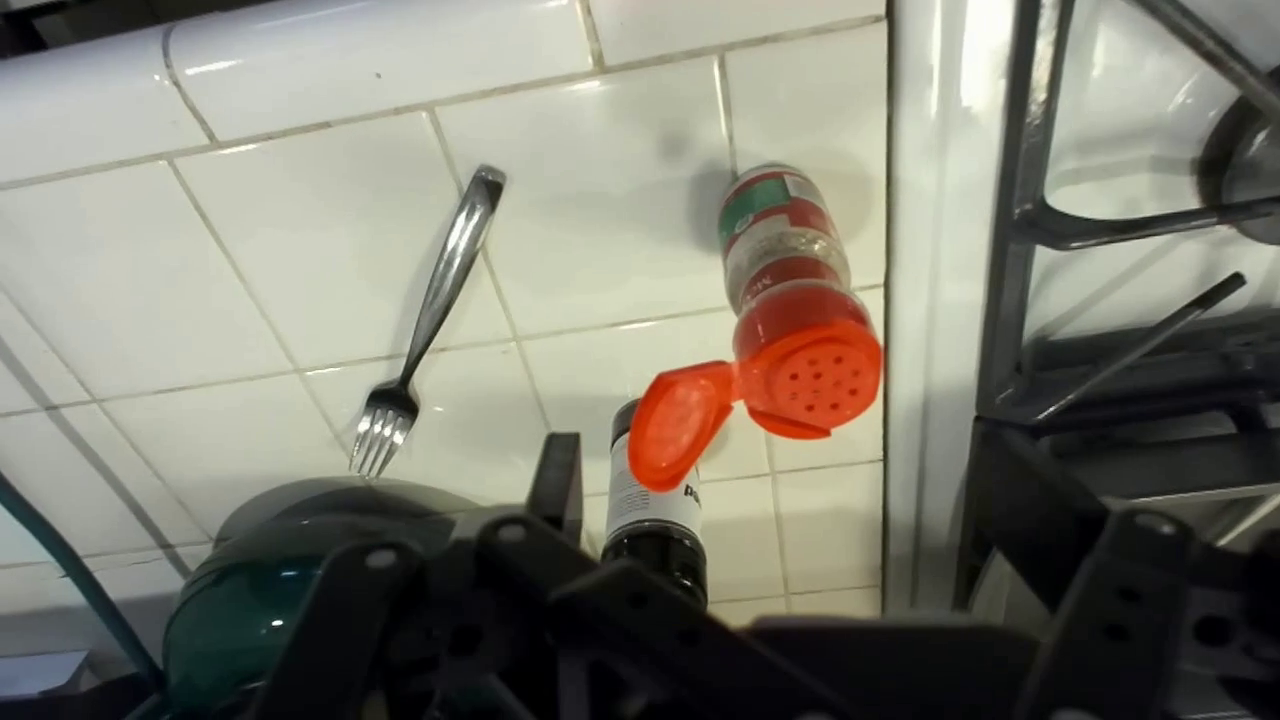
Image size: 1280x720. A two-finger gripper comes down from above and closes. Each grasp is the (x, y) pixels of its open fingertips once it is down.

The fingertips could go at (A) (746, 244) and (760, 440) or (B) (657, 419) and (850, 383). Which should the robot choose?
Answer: A

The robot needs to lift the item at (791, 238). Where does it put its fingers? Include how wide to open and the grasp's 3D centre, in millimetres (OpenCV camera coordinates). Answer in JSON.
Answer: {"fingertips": [[618, 400], [894, 346]], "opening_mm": 88, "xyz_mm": [34, 3, 232]}

